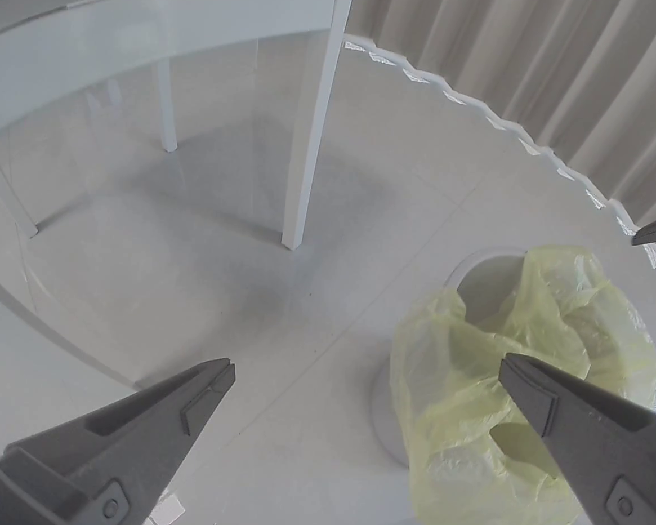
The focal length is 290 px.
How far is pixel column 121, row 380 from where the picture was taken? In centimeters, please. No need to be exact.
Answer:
Roughly 35 cm.
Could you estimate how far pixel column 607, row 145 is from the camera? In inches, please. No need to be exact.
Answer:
31 in from the camera.
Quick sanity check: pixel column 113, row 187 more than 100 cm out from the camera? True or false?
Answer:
False
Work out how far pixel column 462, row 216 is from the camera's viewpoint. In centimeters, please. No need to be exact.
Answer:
65 cm or so.
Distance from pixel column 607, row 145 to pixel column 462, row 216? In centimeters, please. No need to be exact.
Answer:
About 87 cm.
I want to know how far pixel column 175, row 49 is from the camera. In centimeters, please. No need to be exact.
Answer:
Roughly 13 cm from the viewpoint.
